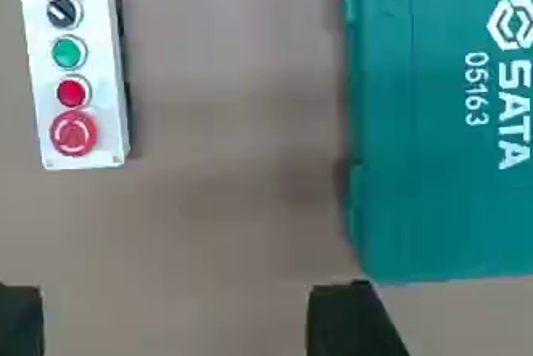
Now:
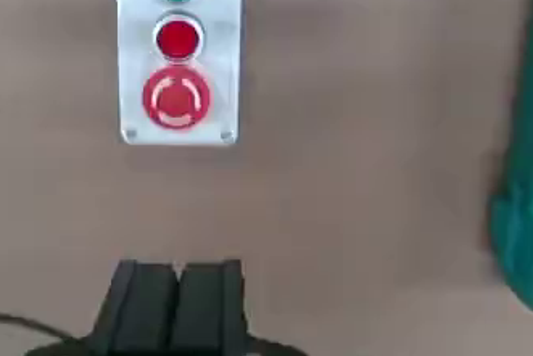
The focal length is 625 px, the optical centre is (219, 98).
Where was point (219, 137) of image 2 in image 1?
[112, 160]
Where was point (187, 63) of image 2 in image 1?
[78, 109]
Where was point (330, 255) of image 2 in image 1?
[225, 253]
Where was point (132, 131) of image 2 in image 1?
[50, 161]
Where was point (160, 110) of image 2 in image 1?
[62, 144]
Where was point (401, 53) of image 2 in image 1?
[253, 92]
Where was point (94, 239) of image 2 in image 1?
[43, 253]
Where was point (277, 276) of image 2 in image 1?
[186, 273]
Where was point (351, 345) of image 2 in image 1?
[254, 328]
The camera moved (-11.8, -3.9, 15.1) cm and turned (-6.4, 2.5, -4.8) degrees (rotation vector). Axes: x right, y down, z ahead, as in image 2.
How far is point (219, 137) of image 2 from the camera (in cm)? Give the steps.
Same point in image 1: (112, 160)
Lens distortion: small
Corrected for the turn = (112, 160) rotated by (6.4, -2.5, 4.8) degrees = (82, 80)
Shift in x = 82 - 219 = -137 px
Pixels from centre = 82 - 219 = -137 px
Depth = (focal length * move right - pixels from centre * move ahead) / shift = (625 * (-11.8) - (-137) * 15.1) / (-137) = (-7375 - (-2068.7)) / (-137) = -5306.3 / (-137) = 38.7 cm
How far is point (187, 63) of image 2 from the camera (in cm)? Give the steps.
Same point in image 1: (78, 109)
Lens distortion: small
Corrected for the turn = (78, 109) rotated by (6.4, -2.5, 4.8) degrees = (51, 26)
Shift in x = 51 - 187 = -136 px
Pixels from centre = 51 - 219 = -168 px
Depth = (focal length * move right - pixels from centre * move ahead) / shift = (625 * (-11.8) - (-168) * 15.1) / (-136) = (-7375 - (-2536.8)) / (-136) = -4838.2 / (-136) = 35.6 cm
